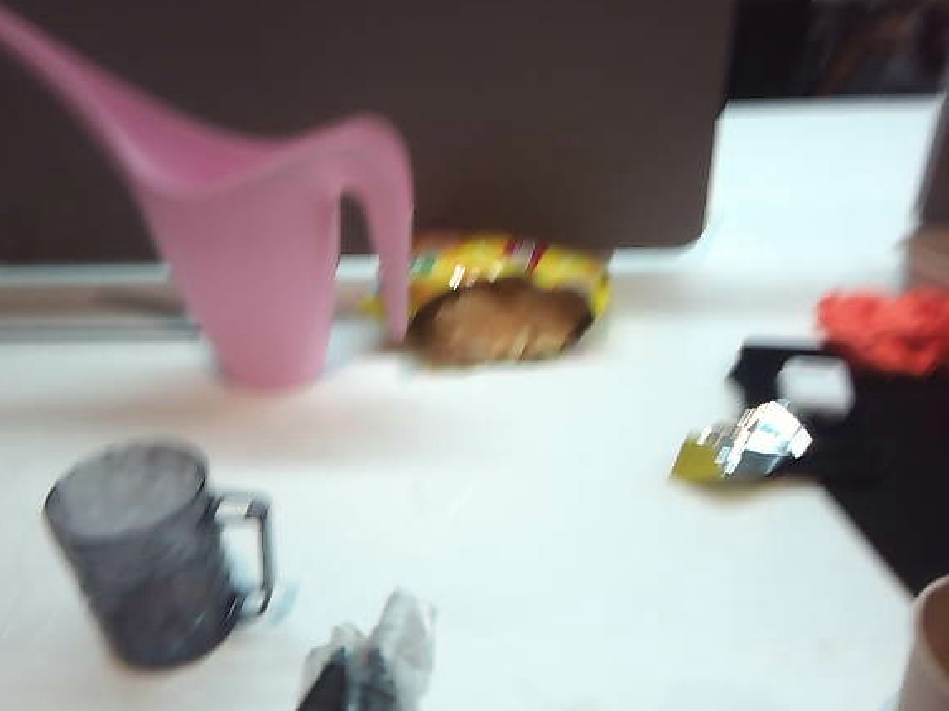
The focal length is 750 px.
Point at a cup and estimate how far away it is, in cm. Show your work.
Position in the image: (133, 517)
Edge pixels: (122, 446), (221, 639)
Span in the image = √((221 − 122)² + (639 − 446)²) = 217 px
True span ≈ 11.6 cm
Distance = focal length × true span ÷ span in the image = 750 × 11.6 ÷ 217 = 40.1 cm
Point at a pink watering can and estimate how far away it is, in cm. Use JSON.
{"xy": [240, 207], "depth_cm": 51.3}
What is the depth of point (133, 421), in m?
0.60
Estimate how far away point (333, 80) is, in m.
0.70
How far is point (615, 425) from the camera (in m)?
0.56
